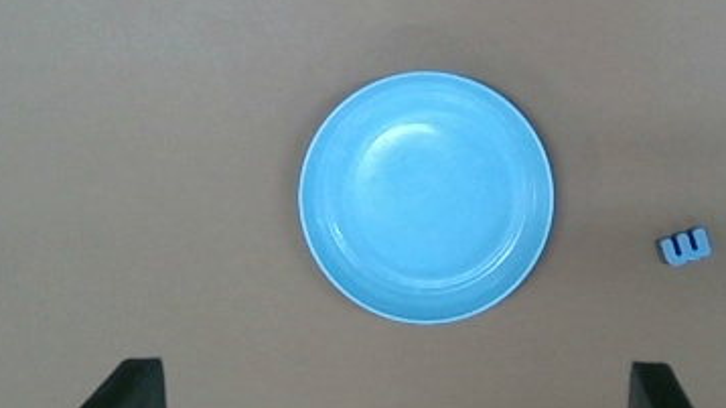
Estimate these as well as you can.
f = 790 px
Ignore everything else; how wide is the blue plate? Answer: 198 mm
